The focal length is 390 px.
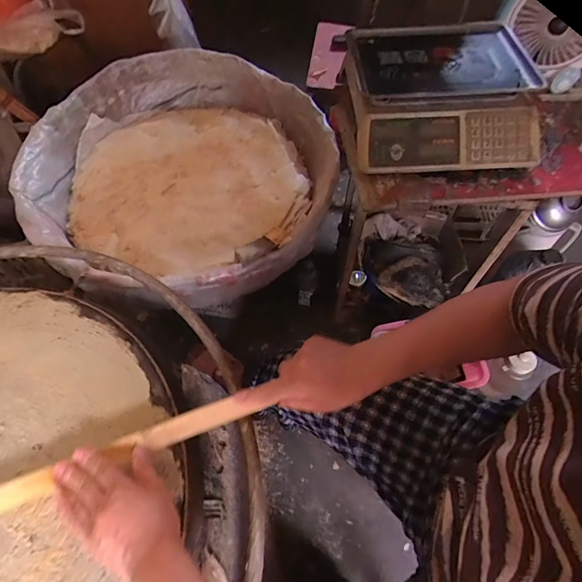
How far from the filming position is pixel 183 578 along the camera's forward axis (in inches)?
14.20

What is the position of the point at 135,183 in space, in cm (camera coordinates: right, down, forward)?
(-42.5, -29.4, 105.8)

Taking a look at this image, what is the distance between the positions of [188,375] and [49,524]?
29.4cm

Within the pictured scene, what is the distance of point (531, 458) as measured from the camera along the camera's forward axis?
0.314 meters

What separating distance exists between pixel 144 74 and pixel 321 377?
1082 mm

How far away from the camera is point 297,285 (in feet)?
3.657

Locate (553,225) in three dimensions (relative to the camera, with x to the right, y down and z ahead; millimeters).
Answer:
(634, -159, 934)

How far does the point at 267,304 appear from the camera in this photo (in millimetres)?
1176

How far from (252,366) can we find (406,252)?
0.569 metres

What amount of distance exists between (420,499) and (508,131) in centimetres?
61.7

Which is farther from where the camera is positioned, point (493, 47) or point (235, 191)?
point (235, 191)

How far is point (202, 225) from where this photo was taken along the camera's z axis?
964 mm

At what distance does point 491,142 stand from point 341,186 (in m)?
0.784

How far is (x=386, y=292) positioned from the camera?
3.462 ft

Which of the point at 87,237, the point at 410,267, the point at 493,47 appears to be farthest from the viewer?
the point at 410,267

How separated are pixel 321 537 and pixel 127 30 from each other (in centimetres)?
168.9

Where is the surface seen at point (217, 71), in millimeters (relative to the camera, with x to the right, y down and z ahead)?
(-222, -661, 1164)

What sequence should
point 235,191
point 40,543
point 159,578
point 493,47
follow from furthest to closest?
point 235,191
point 493,47
point 40,543
point 159,578

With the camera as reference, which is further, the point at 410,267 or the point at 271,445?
the point at 410,267

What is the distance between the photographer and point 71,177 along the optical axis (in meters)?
1.046

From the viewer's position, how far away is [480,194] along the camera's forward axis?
0.699 meters

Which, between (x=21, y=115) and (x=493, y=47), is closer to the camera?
(x=493, y=47)

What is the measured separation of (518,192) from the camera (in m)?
0.692
